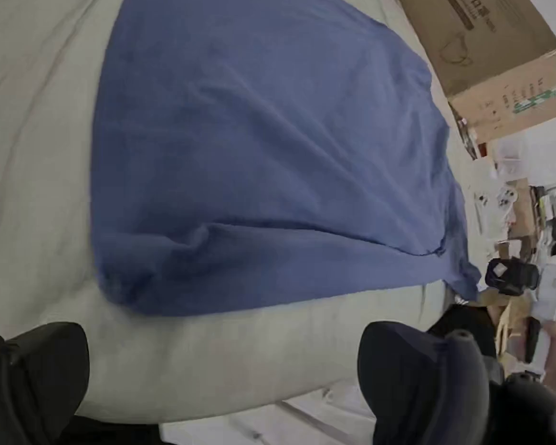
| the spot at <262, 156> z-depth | 211 mm |
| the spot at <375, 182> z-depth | 311 mm |
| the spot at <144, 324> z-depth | 141 mm |
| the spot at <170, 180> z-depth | 161 mm |
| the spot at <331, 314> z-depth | 242 mm |
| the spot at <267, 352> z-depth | 195 mm |
